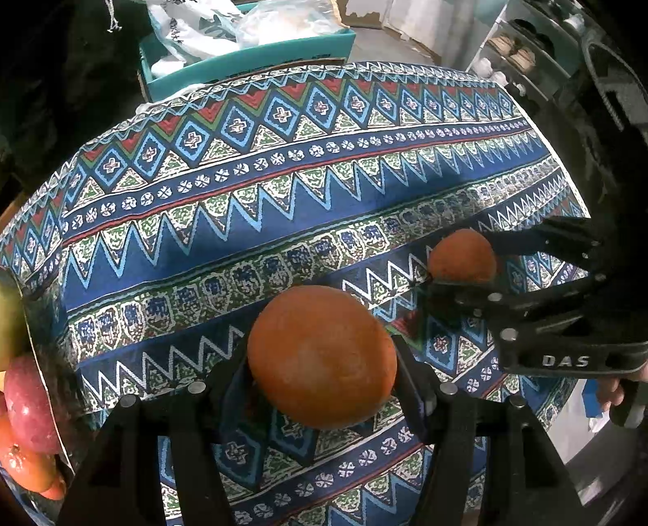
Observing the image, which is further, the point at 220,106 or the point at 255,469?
the point at 220,106

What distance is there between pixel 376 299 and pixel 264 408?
0.094 metres

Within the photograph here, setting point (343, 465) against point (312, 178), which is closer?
point (343, 465)

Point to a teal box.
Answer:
[248,59]

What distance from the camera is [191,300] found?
126 mm

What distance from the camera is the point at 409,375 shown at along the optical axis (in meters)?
0.082

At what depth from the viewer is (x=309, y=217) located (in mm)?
165

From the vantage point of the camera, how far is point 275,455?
10.5 cm

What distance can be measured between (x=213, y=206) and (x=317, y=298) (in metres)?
0.104

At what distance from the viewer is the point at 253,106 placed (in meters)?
0.171

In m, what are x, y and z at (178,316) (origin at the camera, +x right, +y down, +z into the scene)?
(-0.080, 0.029, 0.120)

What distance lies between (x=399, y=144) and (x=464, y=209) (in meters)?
0.083

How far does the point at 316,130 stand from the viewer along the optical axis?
0.185m

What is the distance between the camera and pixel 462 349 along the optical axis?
15.1 centimetres

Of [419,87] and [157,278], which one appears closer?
[157,278]

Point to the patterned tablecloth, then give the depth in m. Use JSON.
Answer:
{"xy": [281, 169], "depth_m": 0.171}

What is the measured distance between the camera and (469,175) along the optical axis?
0.695 feet

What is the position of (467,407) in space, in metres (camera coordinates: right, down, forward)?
(0.046, 0.045, 0.060)

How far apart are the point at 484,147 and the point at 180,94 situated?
399mm
